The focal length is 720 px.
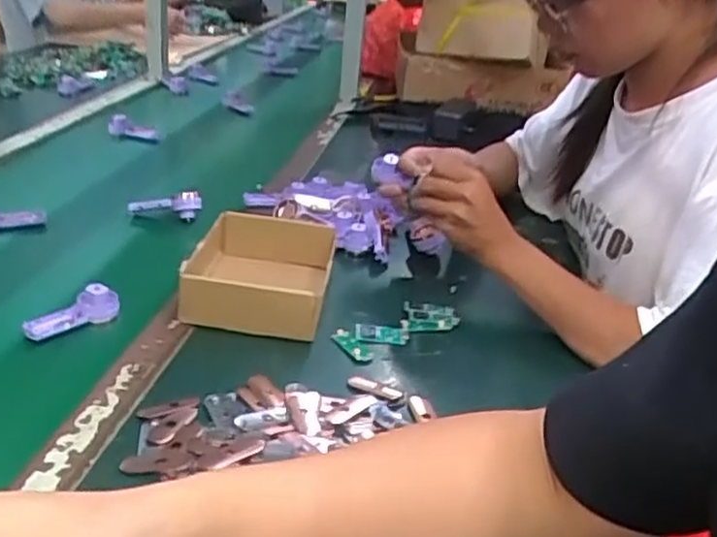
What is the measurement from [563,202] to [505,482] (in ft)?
2.09

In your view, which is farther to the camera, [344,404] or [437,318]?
[437,318]

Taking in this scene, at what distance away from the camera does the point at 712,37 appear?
2.424ft

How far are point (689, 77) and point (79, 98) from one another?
1.01 metres

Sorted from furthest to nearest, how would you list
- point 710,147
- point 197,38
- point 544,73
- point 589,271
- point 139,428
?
point 197,38, point 544,73, point 589,271, point 710,147, point 139,428

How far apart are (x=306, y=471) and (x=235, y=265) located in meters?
0.48

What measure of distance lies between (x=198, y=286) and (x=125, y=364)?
9.4cm

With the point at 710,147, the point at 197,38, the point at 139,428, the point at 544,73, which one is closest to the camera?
the point at 139,428

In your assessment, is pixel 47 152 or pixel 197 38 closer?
pixel 47 152

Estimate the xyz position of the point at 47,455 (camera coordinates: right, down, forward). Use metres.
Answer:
(-0.224, 0.134, 0.510)

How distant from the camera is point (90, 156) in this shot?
3.769 ft

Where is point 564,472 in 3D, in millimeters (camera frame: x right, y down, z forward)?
(110, 109, 390)

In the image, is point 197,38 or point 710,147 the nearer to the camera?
point 710,147

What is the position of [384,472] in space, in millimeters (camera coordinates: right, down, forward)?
(13, 105, 372)

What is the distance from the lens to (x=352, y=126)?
1.38 m

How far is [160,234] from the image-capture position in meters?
0.91

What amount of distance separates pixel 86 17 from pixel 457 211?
1.29 meters

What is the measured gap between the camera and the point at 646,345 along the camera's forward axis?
37.2cm

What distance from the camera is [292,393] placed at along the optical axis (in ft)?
1.98

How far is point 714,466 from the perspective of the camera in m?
0.31

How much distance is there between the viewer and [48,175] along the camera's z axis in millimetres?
1092

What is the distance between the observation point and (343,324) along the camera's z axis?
74.9cm

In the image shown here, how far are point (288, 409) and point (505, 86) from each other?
112.8cm
